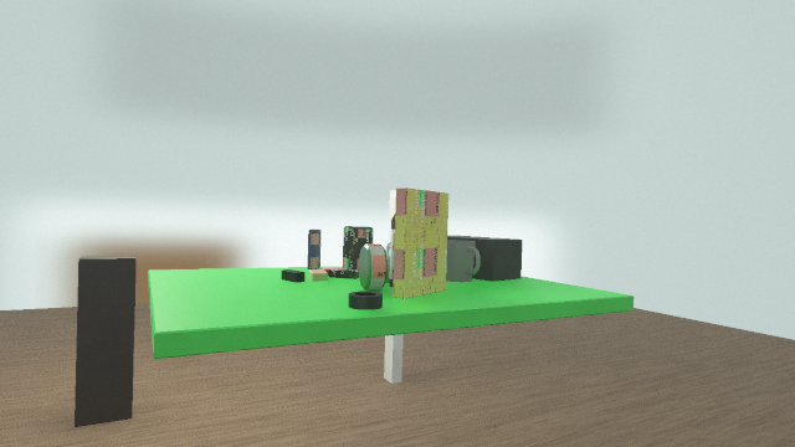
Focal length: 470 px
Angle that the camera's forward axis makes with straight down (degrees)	89
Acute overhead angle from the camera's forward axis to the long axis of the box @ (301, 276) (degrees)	46
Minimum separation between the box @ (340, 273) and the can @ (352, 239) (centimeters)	10
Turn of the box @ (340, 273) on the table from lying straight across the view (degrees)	14
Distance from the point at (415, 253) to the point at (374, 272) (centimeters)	8
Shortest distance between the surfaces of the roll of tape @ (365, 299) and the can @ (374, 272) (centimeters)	10
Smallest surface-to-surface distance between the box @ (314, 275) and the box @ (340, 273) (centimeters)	1
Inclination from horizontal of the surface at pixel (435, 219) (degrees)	90
